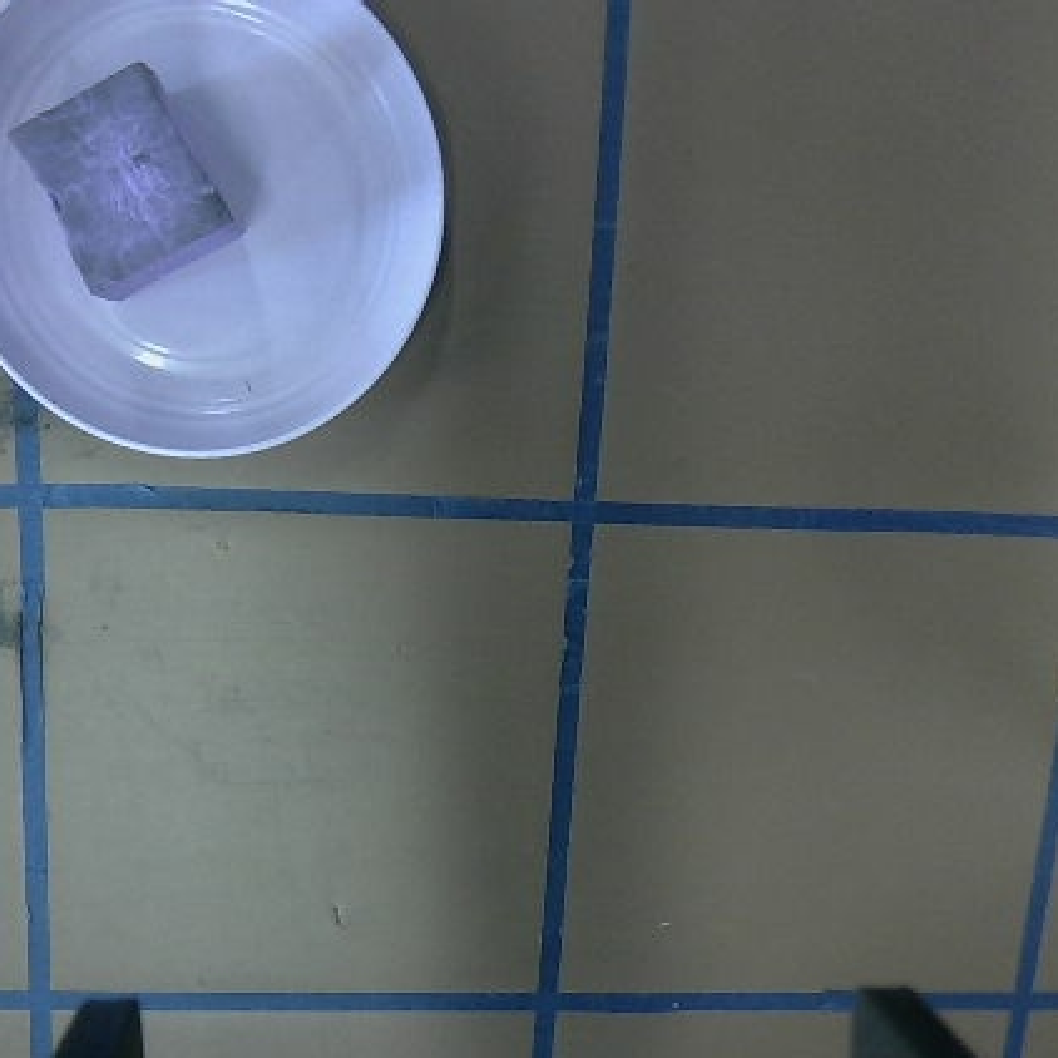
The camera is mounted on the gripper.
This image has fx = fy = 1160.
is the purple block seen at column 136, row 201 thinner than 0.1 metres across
yes
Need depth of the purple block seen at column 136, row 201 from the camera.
0.419 metres
